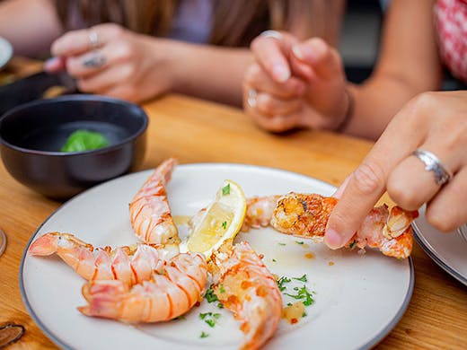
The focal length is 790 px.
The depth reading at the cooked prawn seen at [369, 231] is 17.9 inches.
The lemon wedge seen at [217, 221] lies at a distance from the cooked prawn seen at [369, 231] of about 3.8 inches.
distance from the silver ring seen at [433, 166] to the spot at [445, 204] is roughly 0.9 inches
